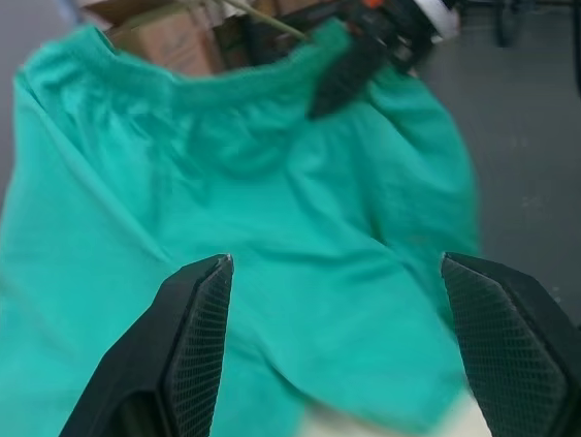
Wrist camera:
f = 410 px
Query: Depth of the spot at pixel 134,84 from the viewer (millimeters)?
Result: Close to 302 millimeters.
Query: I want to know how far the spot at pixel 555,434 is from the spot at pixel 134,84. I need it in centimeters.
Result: Just about 31.7 centimeters.
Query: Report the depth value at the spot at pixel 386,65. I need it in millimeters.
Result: The spot at pixel 386,65 sits about 292 millimeters away.
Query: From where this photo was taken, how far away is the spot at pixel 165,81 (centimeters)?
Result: 30.0 centimeters or so.
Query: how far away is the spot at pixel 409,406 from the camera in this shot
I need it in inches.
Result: I'd say 9.6 inches.
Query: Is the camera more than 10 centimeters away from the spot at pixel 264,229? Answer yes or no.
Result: yes
